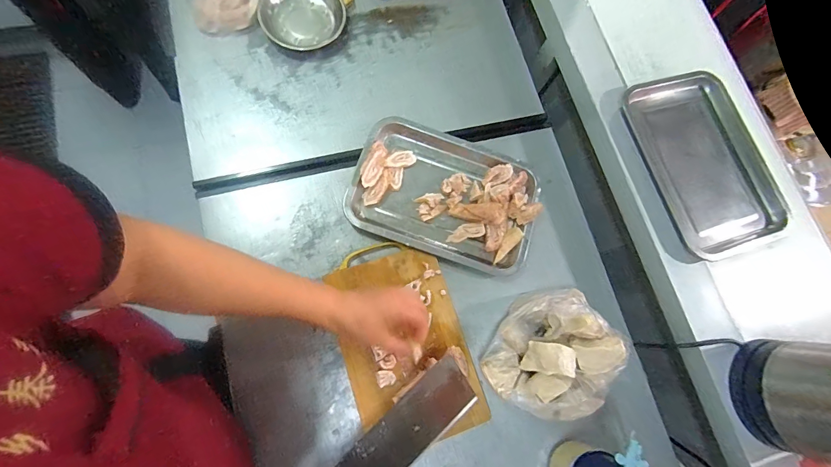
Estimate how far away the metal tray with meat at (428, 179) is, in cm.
61.6
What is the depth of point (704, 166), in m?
0.618
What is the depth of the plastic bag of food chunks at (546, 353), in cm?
53.0
